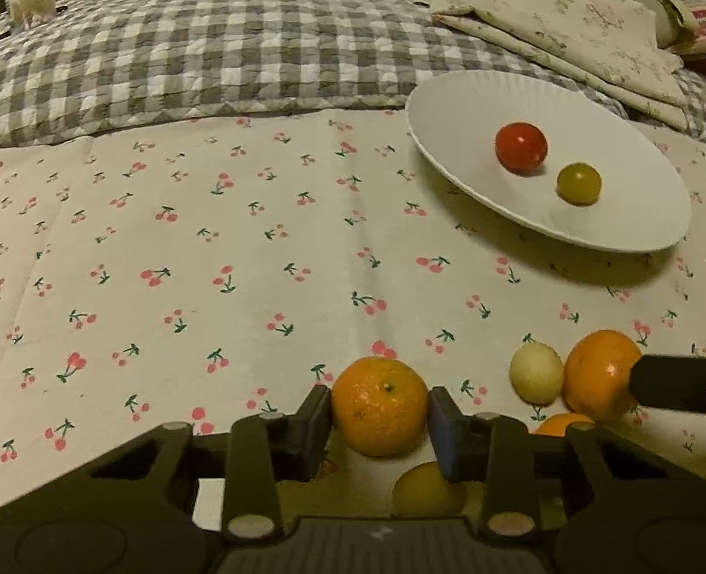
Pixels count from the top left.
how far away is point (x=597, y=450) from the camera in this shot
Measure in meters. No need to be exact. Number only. 0.08
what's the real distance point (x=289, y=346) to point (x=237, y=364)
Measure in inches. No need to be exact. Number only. 1
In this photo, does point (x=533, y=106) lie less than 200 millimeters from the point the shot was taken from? Nope.
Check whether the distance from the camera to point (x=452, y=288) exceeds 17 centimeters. Yep.
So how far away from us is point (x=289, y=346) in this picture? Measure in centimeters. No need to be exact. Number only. 20
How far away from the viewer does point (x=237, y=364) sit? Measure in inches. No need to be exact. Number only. 7
